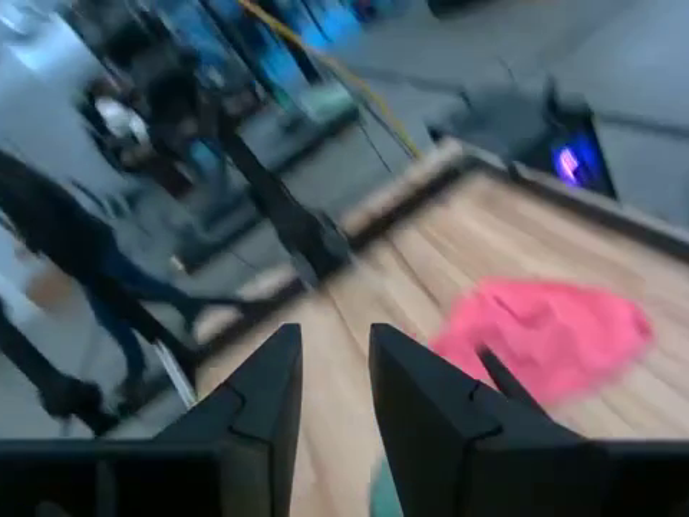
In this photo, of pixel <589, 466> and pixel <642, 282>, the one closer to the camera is pixel <589, 466>.
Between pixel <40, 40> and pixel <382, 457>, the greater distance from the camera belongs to pixel <40, 40>.
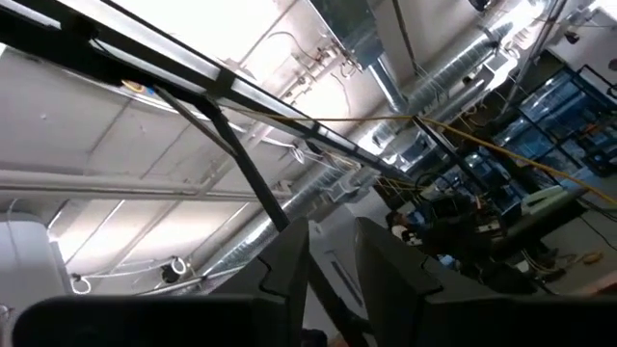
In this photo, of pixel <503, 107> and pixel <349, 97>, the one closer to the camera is pixel <349, 97>.
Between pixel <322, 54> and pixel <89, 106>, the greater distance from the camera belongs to pixel <322, 54>.
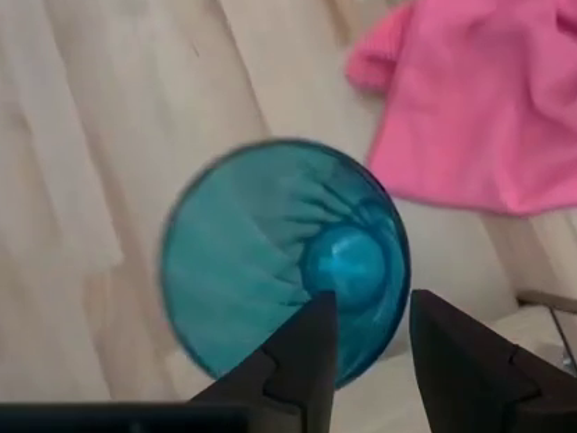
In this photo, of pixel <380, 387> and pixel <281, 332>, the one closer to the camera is pixel <281, 332>.
